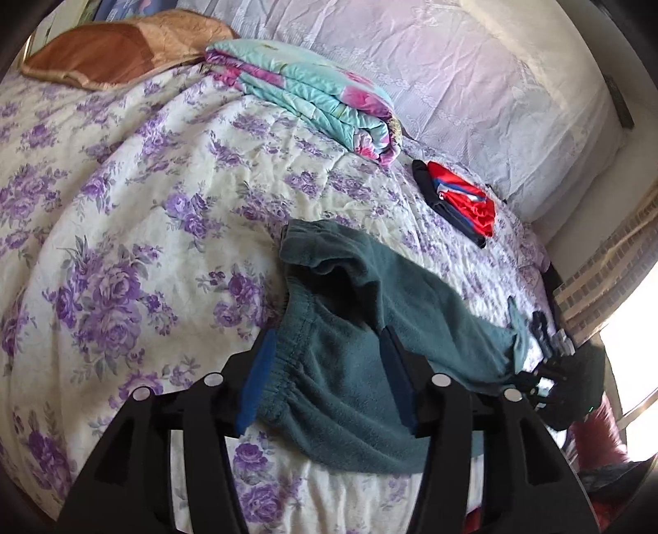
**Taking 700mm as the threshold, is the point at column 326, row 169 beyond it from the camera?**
No.

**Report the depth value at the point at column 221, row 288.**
13.7cm.

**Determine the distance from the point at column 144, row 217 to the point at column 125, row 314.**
6.9cm.

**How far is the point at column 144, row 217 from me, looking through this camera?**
12.8cm.

